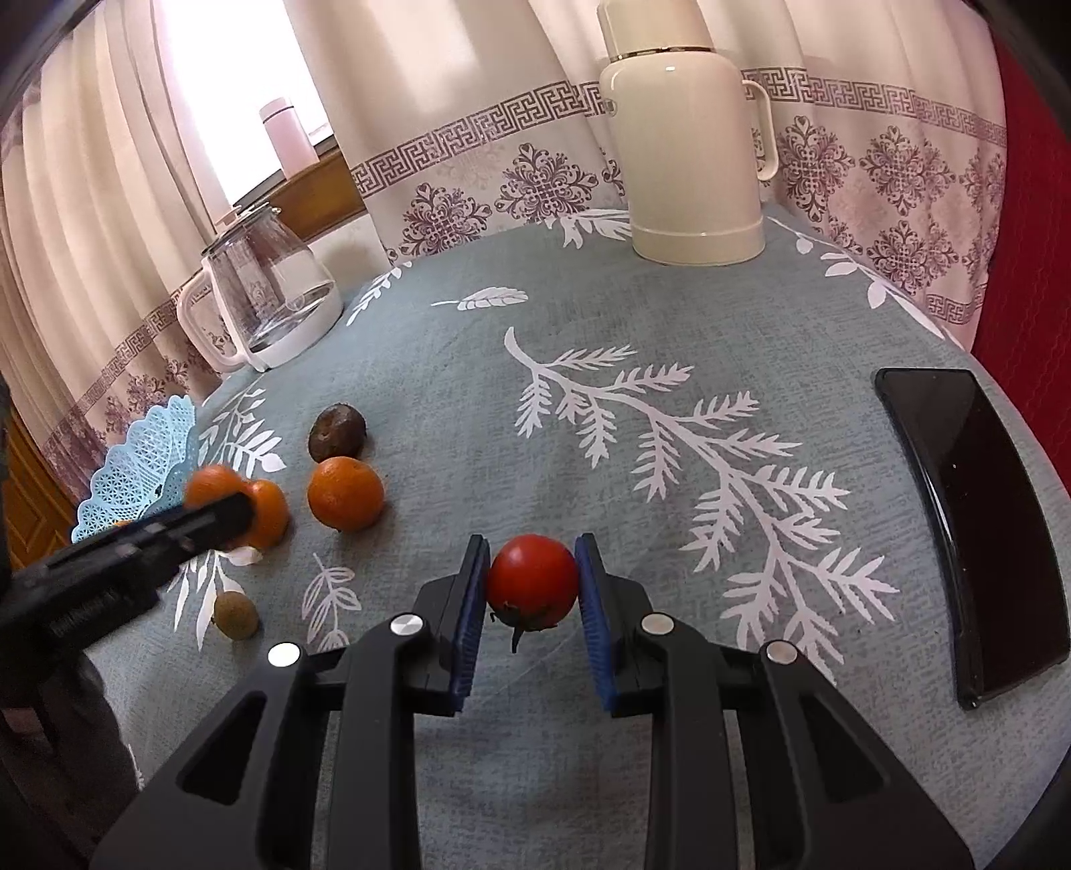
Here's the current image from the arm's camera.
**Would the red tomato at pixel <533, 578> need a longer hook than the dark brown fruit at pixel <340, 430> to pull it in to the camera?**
No

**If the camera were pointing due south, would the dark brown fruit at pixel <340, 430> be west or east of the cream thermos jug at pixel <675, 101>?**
East

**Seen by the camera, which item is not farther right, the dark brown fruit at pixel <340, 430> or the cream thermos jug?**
The dark brown fruit

